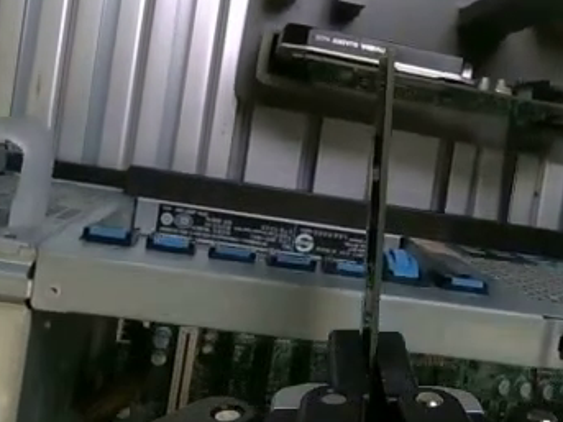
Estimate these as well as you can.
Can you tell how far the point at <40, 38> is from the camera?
approx. 0.34 m
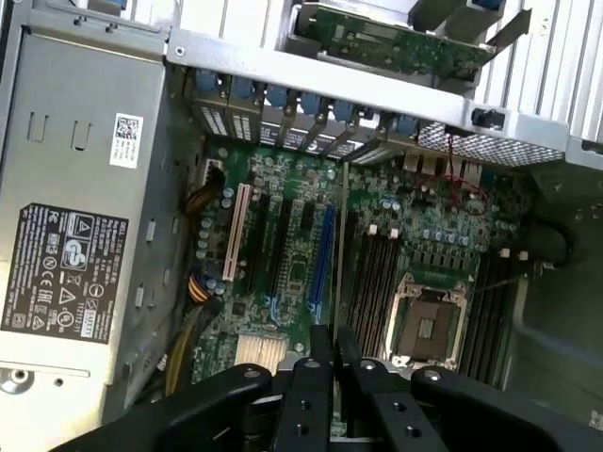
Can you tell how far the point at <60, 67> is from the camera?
approx. 0.18 m
